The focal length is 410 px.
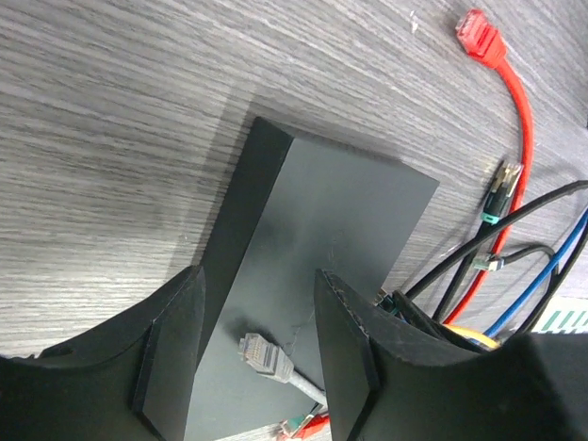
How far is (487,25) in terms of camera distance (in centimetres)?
19.5

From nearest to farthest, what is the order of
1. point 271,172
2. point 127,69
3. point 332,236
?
point 127,69, point 271,172, point 332,236

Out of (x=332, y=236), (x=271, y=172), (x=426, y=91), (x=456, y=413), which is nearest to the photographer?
(x=456, y=413)

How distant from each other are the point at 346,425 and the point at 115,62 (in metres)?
0.12

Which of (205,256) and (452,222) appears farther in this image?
(452,222)

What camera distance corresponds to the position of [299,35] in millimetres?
149

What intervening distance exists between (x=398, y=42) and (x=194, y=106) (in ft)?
0.32

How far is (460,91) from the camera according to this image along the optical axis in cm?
22.1

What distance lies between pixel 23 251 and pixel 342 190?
115mm

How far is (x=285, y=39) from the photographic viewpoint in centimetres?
14.7

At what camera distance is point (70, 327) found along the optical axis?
0.500 feet

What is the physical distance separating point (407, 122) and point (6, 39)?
6.71 inches

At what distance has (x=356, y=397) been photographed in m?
0.08

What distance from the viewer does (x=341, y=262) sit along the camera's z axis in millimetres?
175

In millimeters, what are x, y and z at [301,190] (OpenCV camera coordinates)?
(2, -11, 148)

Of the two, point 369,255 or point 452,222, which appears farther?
point 452,222

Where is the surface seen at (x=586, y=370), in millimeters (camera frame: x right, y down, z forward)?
(24, 12, 34)

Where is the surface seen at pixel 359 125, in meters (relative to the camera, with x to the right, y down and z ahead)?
(0.030, -0.044, 0.190)

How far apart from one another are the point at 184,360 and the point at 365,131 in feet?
0.44

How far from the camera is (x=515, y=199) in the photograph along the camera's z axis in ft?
1.02

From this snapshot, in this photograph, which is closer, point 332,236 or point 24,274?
point 24,274

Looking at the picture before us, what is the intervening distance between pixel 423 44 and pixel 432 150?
0.06 metres

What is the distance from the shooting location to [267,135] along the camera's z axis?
0.489ft
